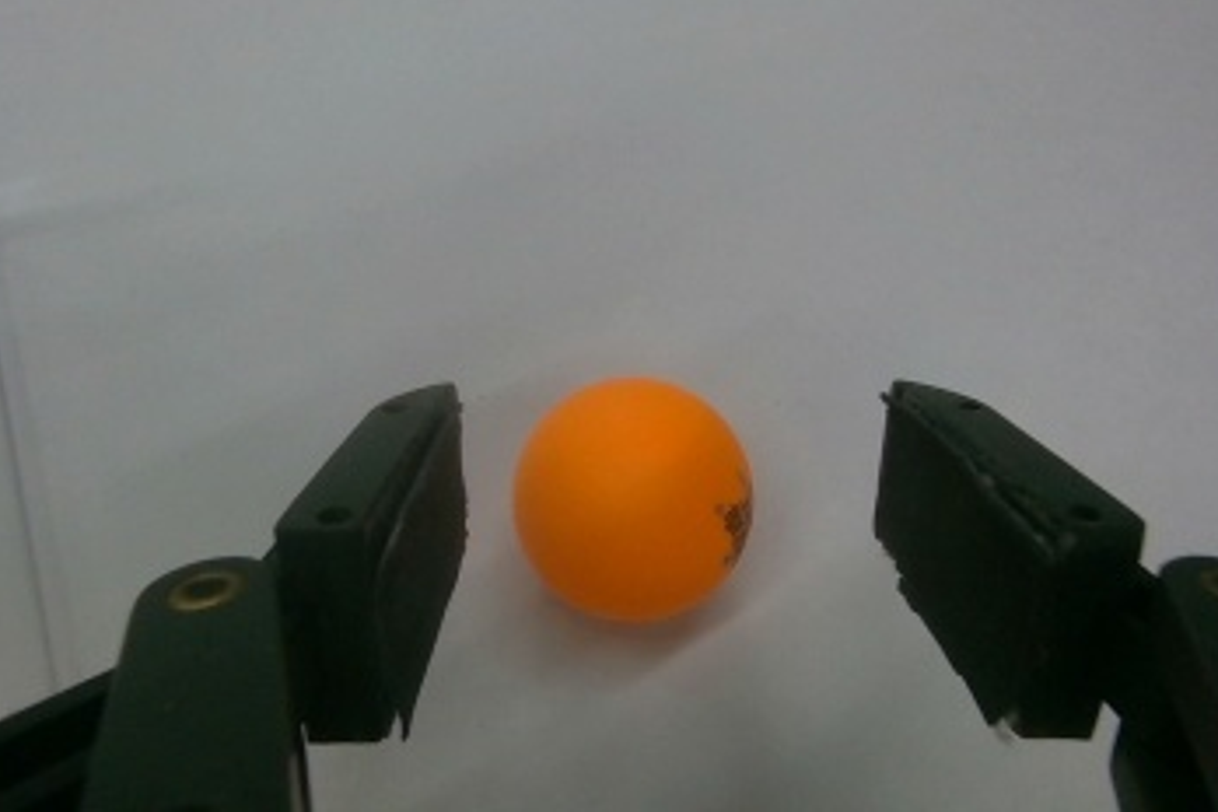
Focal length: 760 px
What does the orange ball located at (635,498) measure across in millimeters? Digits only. 37
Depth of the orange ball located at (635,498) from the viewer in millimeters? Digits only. 113
